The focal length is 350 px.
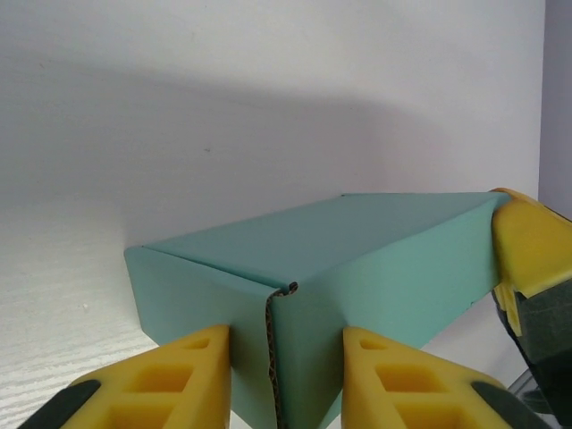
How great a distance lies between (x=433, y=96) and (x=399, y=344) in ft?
0.937

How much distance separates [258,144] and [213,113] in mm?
30

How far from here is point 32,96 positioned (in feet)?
0.405

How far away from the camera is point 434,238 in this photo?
0.122 meters

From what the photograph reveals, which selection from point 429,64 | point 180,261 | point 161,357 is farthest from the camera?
point 429,64

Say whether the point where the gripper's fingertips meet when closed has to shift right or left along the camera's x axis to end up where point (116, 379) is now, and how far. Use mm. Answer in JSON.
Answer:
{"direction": "left", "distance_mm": 32}

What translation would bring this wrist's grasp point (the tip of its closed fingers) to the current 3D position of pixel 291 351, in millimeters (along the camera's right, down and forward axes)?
(0, -4, -16)

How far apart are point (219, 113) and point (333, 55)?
0.096 m

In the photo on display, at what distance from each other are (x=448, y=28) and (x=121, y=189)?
32.0 centimetres

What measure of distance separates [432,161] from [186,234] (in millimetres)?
240

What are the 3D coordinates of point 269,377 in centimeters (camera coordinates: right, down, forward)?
(-0.3, 3.7, 7.8)

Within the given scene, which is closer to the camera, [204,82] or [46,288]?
[46,288]

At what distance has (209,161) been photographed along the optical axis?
17.1 cm

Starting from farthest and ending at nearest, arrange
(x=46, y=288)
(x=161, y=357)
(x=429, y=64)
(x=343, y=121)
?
(x=429, y=64) > (x=343, y=121) > (x=46, y=288) > (x=161, y=357)

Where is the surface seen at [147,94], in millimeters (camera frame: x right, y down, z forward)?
(-58, -51, 149)

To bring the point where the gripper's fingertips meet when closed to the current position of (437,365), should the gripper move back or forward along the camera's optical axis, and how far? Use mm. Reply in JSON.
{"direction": "back", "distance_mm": 24}

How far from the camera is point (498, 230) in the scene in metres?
0.158

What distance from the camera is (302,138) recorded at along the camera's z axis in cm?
20.9

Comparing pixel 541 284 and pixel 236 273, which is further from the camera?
pixel 541 284

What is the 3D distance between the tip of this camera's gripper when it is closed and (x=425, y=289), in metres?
0.055

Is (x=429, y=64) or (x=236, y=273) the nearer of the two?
(x=236, y=273)

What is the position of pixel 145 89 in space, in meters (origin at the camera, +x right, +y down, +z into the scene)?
(-0.059, -0.053, 0.149)

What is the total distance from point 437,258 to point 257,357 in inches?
3.05

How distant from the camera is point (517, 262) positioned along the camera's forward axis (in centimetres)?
15.0

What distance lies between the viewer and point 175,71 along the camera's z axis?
15.7 centimetres

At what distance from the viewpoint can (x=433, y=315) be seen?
126 mm

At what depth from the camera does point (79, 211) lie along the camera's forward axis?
13.5 cm
